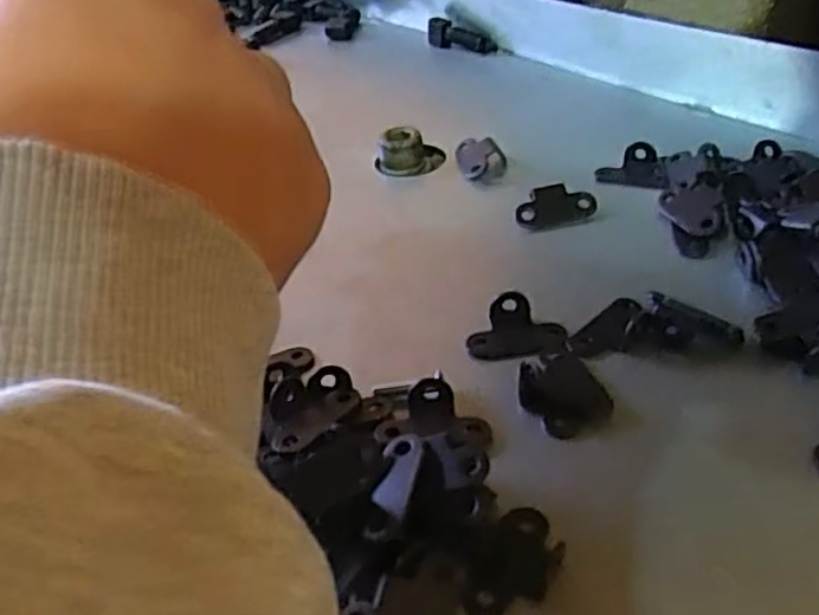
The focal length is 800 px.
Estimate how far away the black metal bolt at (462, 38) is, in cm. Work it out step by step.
Opposite edges: (427, 35), (498, 46)
Actual span ≈ 3.9 cm
Span in the image = √((498 − 427)² + (46 − 35)²) = 72 px
Distance = focal length × actual span / span in the image = 800 × 3.9 / 72 = 43.3 cm
